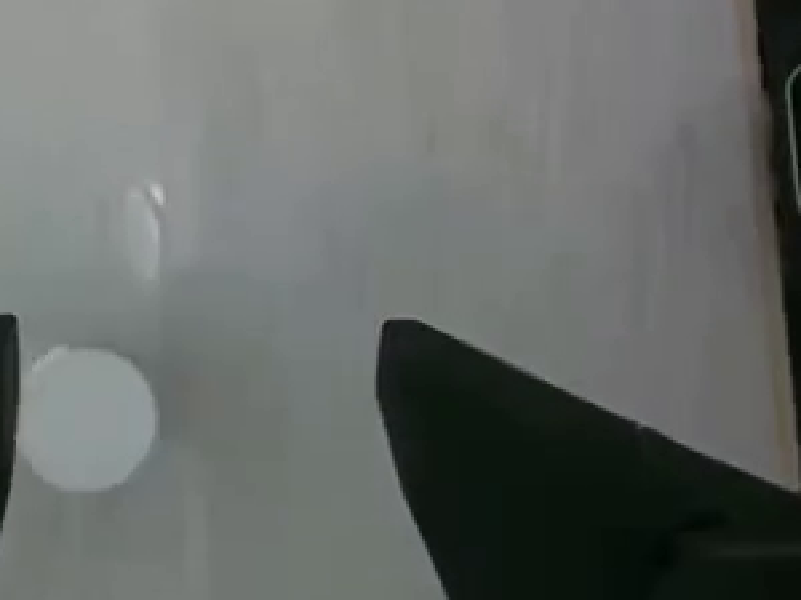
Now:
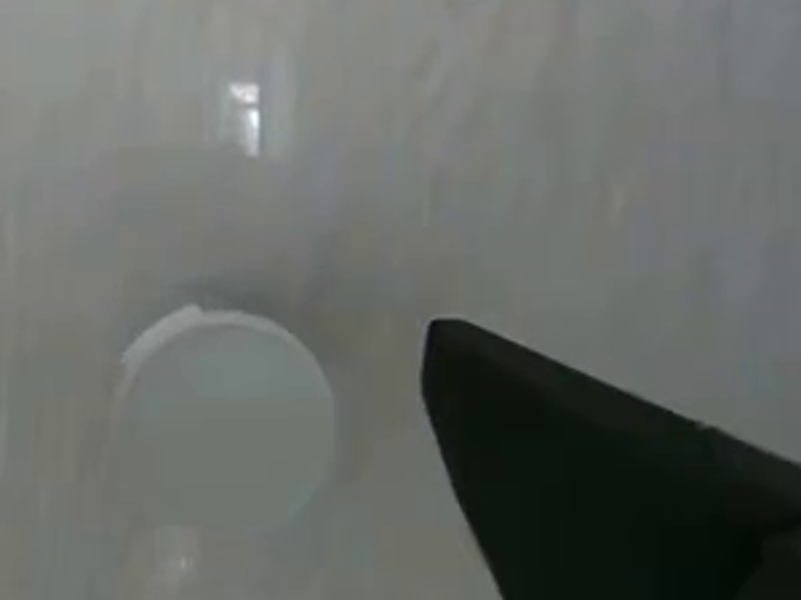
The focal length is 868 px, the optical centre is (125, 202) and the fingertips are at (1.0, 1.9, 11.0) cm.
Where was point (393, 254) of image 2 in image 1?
[225, 316]
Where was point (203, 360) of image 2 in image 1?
[77, 383]
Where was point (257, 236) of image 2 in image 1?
[124, 302]
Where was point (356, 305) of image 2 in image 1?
[200, 356]
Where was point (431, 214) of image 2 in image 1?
[265, 285]
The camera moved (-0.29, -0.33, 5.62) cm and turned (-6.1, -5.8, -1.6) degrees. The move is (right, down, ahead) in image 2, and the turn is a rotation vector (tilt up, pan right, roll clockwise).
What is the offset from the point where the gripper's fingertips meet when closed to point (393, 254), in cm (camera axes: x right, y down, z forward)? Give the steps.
Match in image 1: (225, 316)
Lens distortion: small
Without the rotation = (225, 316) rotated by (6.1, 5.8, 1.6) degrees = (312, 228)
Shift in x = 312 - 393 = -81 px
Pixels from centre = 312 - 125 = 187 px
Depth = (focal length * move right - pixels from centre * move ahead) / shift = (868 * (-0.29) - 187 * 5.62) / (-81) = (-251.72 - 1050.94) / (-81) = -1302.66 / (-81) = 16.1 cm
Right of the camera = (x - centre x) * depth / focal length = (393 - 125) * 16.1 / 868 = 5.0 cm
Down from the camera = (y - centre y) * depth / focal length = (254 - 202) * 16.1 / 868 = 1.0 cm
Offset = (right, down, depth) - fingertips = (5.0, 1.0, 16.1) - (1.0, 1.9, 11.0) = (4.0, -0.9, 5.1) cm
Between the fingers? no
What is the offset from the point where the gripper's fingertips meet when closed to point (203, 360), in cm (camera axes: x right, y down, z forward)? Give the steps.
Match in image 1: (77, 383)
Lens distortion: small
Without the rotation = (77, 383) rotated by (6.1, 5.8, 1.6) degrees = (161, 288)
Shift in y = 288 - 360 = -72 px
Pixels from centre = 288 - 202 = 86 px
Depth = (focal length * move down - pixels from centre * move ahead) / shift = (868 * (-0.33) - 86 * 5.62) / (-72) = (-286.44 - 483.32) / (-72) = -769.76 / (-72) = 10.7 cm
Right of the camera = (x - centre x) * depth / focal length = (203 - 125) * 10.7 / 868 = 1.0 cm
Down from the camera = (y - centre y) * depth / focal length = (360 - 202) * 10.7 / 868 = 1.9 cm
Offset = (right, down, depth) - fingertips = (1.0, 1.9, 10.7) - (1.0, 1.9, 11.0) = (0.0, 0.0, -0.3) cm
Between the fingers? yes
